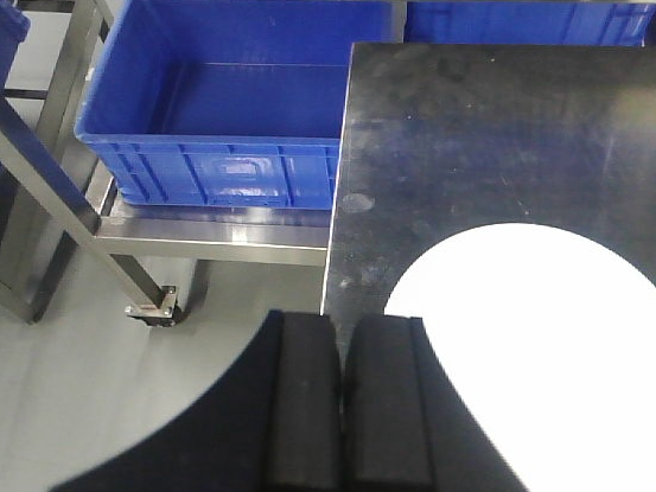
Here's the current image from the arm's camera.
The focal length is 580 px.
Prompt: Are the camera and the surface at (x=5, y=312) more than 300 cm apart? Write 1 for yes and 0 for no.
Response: 0

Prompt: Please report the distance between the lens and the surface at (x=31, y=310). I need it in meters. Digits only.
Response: 1.34

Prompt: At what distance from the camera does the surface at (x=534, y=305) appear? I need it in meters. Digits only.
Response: 0.37

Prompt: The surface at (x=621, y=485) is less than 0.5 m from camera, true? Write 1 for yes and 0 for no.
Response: 1

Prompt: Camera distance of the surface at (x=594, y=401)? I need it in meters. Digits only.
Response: 0.34

